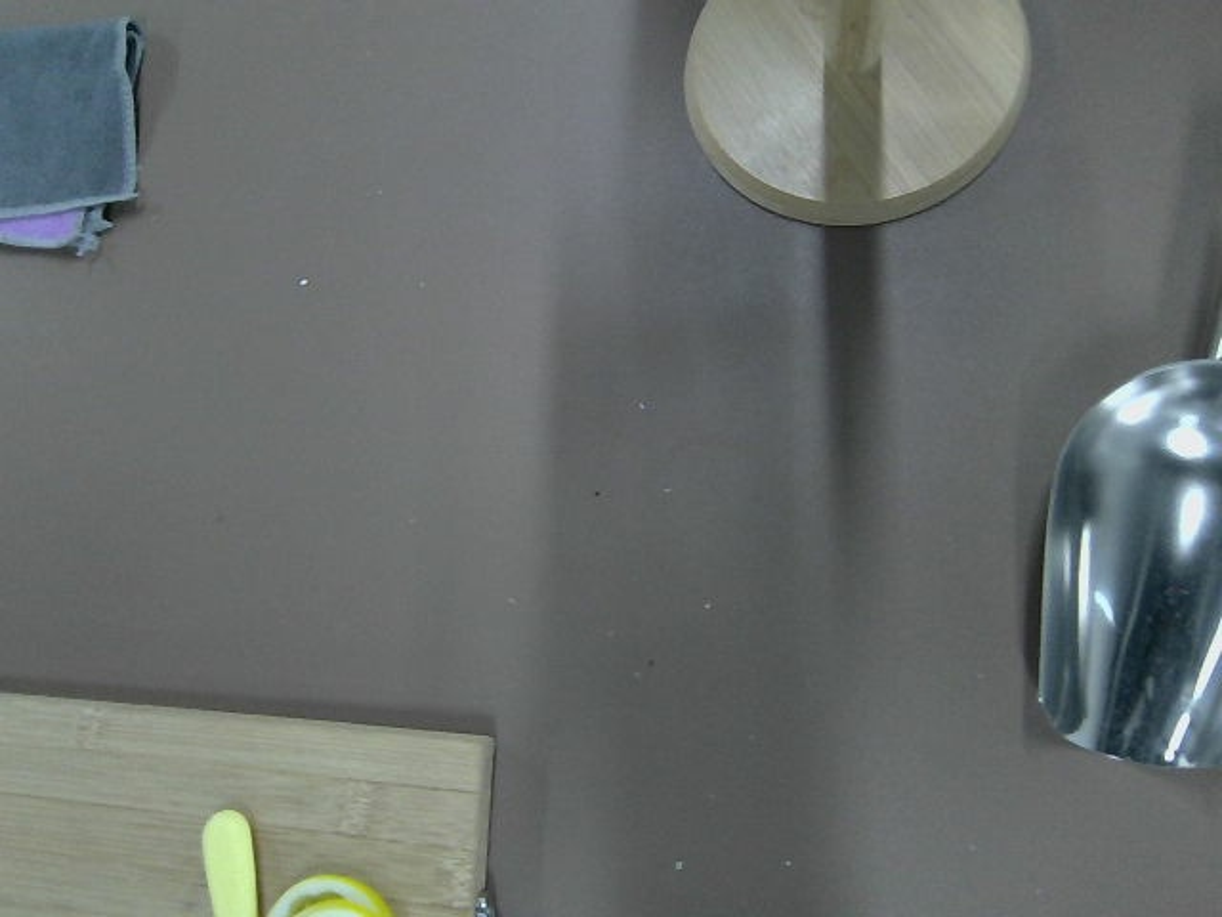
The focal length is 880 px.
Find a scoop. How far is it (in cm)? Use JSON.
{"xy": [1131, 673], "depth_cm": 31.8}
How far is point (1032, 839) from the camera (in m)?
0.334
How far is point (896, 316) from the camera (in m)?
0.380
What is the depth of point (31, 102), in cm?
47.3
